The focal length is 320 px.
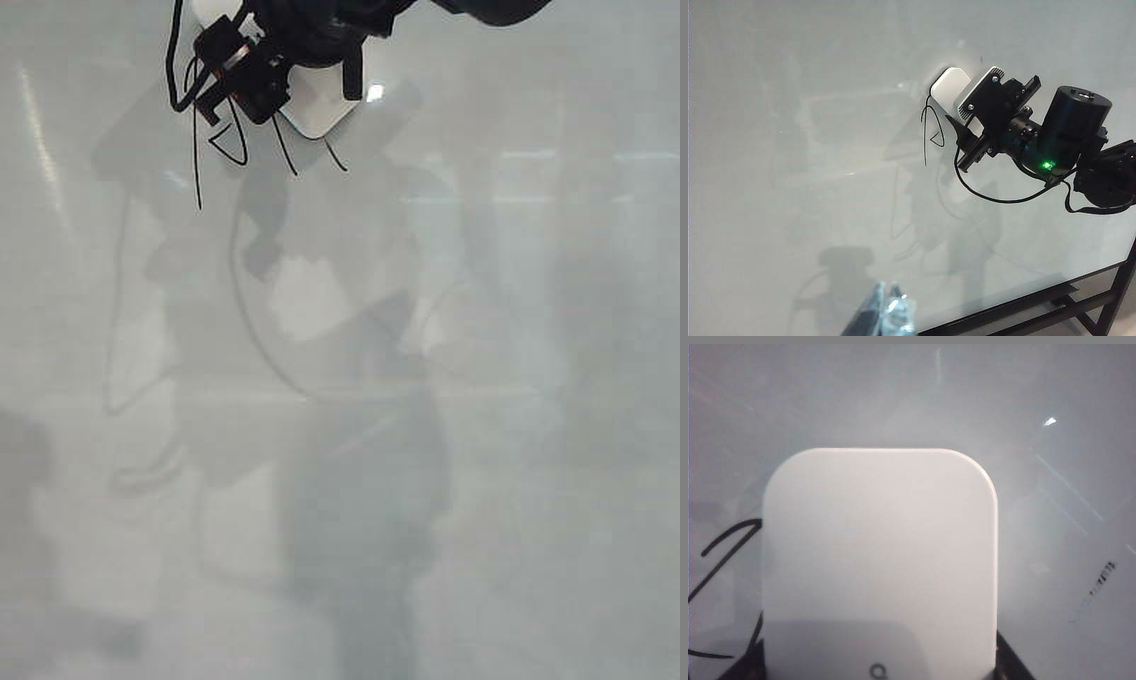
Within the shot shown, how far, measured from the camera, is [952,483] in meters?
0.09

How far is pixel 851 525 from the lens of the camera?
8.5cm

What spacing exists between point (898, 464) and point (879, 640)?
4.8cm

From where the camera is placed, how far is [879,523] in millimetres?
85

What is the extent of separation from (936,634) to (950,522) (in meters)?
0.03

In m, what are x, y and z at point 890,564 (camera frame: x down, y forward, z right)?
(0.014, 0.086, -0.007)

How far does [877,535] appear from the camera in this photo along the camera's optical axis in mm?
86

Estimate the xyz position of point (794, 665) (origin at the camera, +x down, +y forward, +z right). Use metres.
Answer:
(0.041, 0.086, -0.033)

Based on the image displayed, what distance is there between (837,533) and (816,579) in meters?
0.01

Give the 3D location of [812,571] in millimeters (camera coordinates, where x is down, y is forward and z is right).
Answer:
(16, 86, -28)

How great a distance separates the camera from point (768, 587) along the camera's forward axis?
0.09 metres

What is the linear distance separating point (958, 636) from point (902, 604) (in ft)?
0.06

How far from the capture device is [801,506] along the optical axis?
0.280 feet

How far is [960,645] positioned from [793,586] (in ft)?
0.16

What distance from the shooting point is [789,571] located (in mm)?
85

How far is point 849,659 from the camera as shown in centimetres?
8.6

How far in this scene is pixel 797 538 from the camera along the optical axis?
8.5 centimetres

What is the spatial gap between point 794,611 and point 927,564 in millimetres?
38
